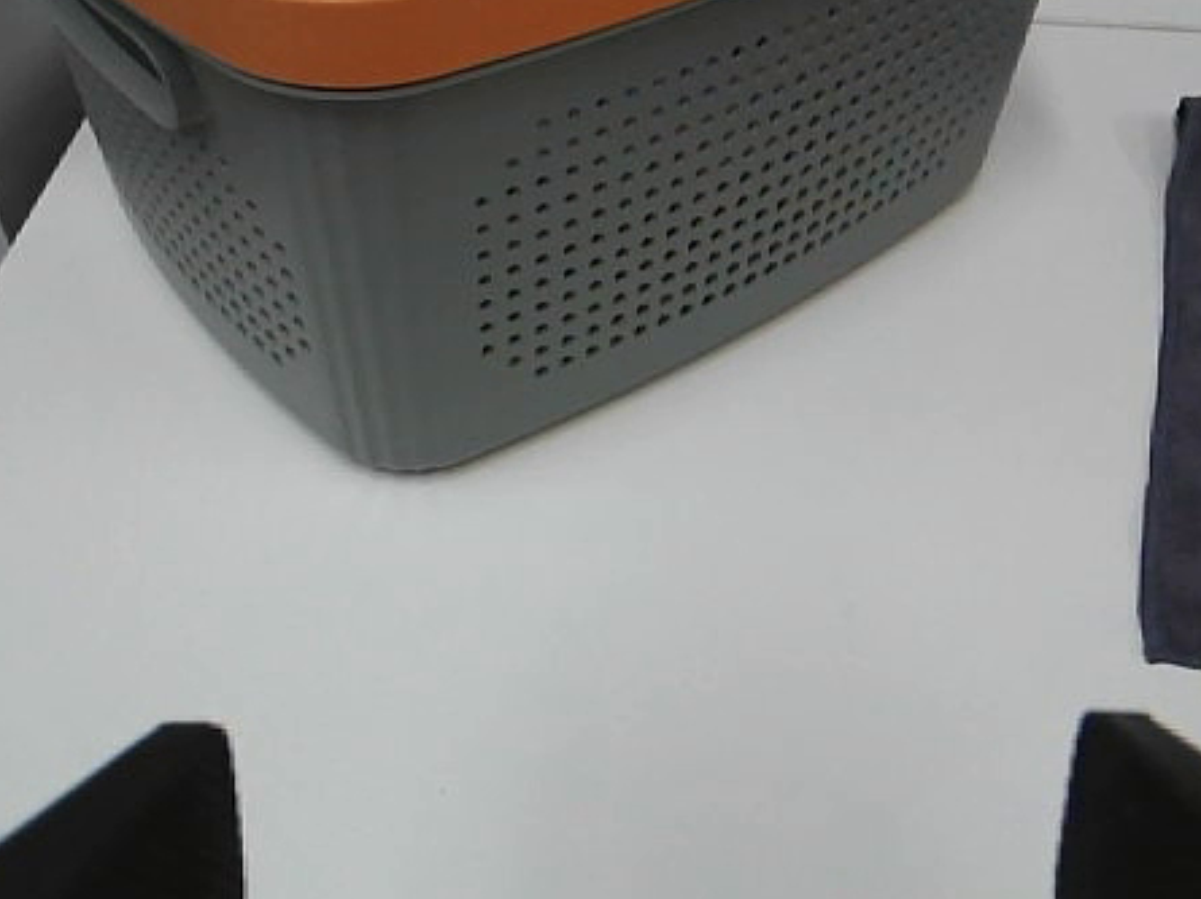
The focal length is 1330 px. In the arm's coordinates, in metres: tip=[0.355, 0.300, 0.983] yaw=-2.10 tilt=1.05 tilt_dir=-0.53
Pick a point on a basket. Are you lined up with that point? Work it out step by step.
Basket: at (465, 198)
Going straight down, the gripper lands: below the picture
Offset right in the picture ≈ -0.048 m
Offset up in the picture ≈ 0.250 m
Picture right, in the arm's axes = (cos(yaw), sin(yaw)) = (cos(-2.10), sin(-2.10)) = (-0.505, -0.863)
Picture up, in the arm's axes = (-sin(yaw), cos(yaw)) = (0.863, -0.505)
Move = offset right * picture right + offset up * picture up = -0.048 * (-0.505, -0.863) + 0.250 * (0.863, -0.505) = (0.240, -0.085) m
Goal = tip + move = (0.355, 0.300) + (0.240, -0.085) = (0.595, 0.215) m
Length of the move = sqrt(0.240^2 + (-0.085)^2) = 0.255 m
Lined up (within 0.02 m)? 0.255 >= 0.02, so no
